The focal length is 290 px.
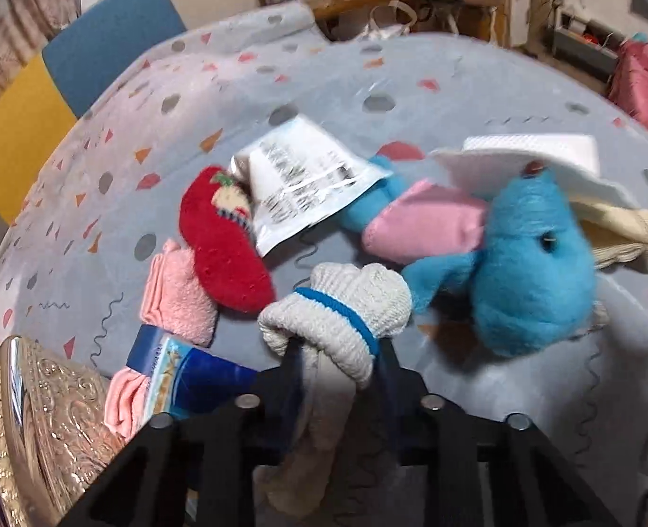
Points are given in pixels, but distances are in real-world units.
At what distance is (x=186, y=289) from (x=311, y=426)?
98 millimetres

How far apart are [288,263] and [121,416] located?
0.447ft

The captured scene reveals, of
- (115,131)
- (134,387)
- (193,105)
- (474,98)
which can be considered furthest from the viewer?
(115,131)

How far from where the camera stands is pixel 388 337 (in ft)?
0.385

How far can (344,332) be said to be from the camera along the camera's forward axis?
105mm

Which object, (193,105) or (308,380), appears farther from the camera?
(193,105)

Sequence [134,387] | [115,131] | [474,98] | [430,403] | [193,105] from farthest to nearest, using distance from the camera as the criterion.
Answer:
[115,131] → [193,105] → [474,98] → [134,387] → [430,403]

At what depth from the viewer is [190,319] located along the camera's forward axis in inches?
5.57

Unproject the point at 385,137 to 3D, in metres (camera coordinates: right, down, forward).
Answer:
(0.049, -0.103, 0.217)

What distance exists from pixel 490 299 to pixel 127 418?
0.181 metres

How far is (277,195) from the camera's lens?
0.167 metres

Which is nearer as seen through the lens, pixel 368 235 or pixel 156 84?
pixel 368 235

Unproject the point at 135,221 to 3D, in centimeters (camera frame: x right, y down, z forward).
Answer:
(-19.0, -4.3, 24.5)

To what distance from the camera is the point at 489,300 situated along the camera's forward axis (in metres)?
0.099

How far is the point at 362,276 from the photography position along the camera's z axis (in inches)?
4.82

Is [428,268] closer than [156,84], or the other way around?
[428,268]

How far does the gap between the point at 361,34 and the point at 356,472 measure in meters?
0.923

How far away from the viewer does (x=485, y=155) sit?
0.109 meters

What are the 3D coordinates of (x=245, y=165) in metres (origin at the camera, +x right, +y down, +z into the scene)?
(-0.053, -0.066, 0.183)

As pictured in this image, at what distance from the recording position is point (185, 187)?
9.65 inches

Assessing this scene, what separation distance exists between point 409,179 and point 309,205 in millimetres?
76

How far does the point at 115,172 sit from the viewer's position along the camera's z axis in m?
0.300
